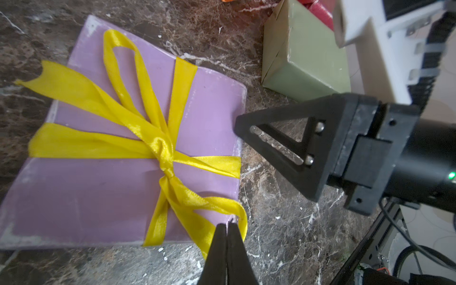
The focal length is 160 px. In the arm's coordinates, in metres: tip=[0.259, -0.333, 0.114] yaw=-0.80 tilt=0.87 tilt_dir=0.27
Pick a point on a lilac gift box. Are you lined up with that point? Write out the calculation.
Lilac gift box: pixel (73, 203)
Spot straight below the gripper: (215, 227)
Error right in the image ≈ -0.078 m
Error up in the image ≈ 0.017 m
Image right, in the arm's axes = (cos(yaw), sin(yaw)) = (cos(-0.80), sin(-0.80)) = (0.697, -0.717)
Image up, in the arm's axes = (-sin(yaw), cos(yaw)) = (0.717, 0.697)
Move = error right × image right + error up × image up = -0.078 × (0.697, -0.717) + 0.017 × (0.717, 0.697) = (-0.042, 0.068) m
Target = tip + move = (0.259, -0.333) + (-0.042, 0.068) = (0.217, -0.265) m
Distance to move = √((-0.042)² + 0.068²) = 0.080 m
Lined up (within 0.02 m)? 0.080 ≥ 0.02, so no
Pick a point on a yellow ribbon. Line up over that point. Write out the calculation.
Yellow ribbon: pixel (57, 141)
Spot straight below the gripper: (215, 227)
Error right in the image ≈ -0.089 m
Error up in the image ≈ 0.046 m
Image right, in the arm's axes = (cos(yaw), sin(yaw)) = (cos(-0.80), sin(-0.80)) = (0.697, -0.717)
Image up, in the arm's axes = (-sin(yaw), cos(yaw)) = (0.717, 0.697)
Move = error right × image right + error up × image up = -0.089 × (0.697, -0.717) + 0.046 × (0.717, 0.697) = (-0.029, 0.096) m
Target = tip + move = (0.259, -0.333) + (-0.029, 0.096) = (0.230, -0.237) m
Distance to move = √((-0.029)² + 0.096²) = 0.100 m
Lined up before moving (within 0.02 m)? 0.100 ≥ 0.02, so no
